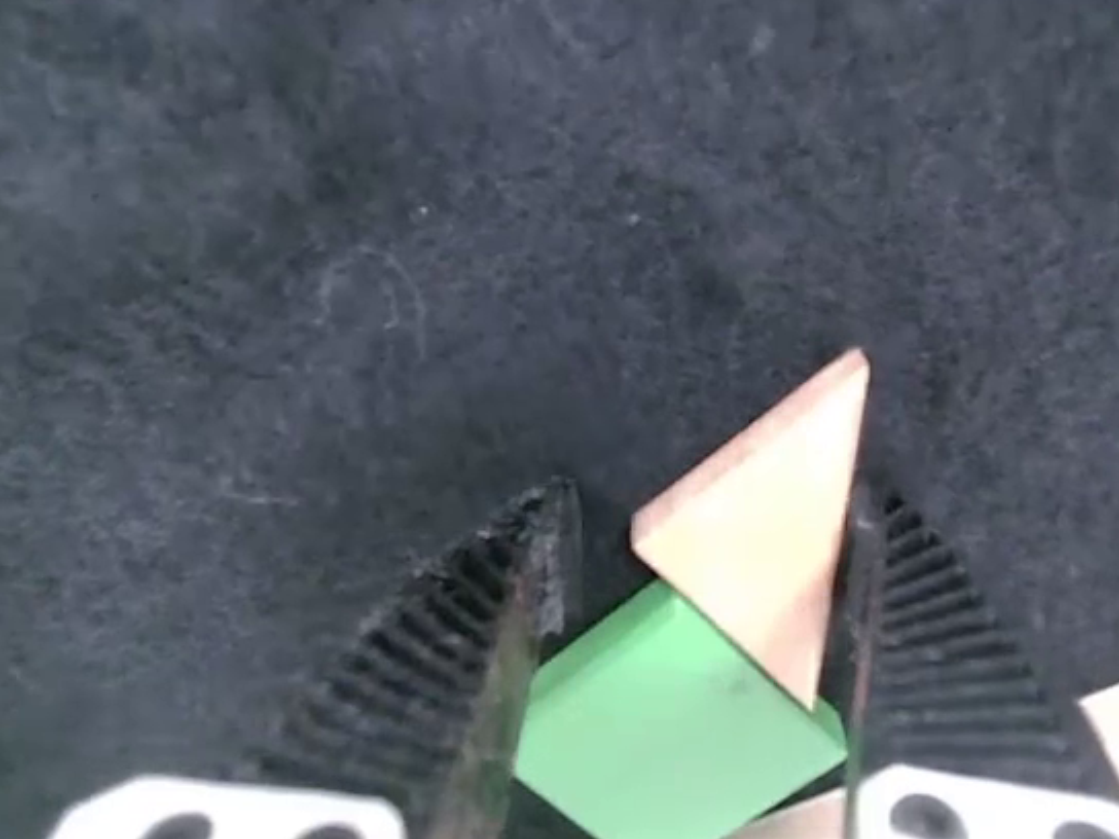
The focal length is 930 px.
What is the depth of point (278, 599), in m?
0.13
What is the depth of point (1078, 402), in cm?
11.7
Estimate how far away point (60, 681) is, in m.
0.13
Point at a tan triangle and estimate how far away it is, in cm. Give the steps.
Location: (764, 513)
Edges: (657, 497), (844, 530)
Apparent size = √((844 - 657)² + (530 - 497)²) = 190 px
Physical size ≈ 2.4 cm
Depth = focal length × physical size / apparent size = 930 × 2.4 / 190 = 11.7 cm
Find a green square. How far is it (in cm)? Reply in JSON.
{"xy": [663, 728], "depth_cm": 12.7}
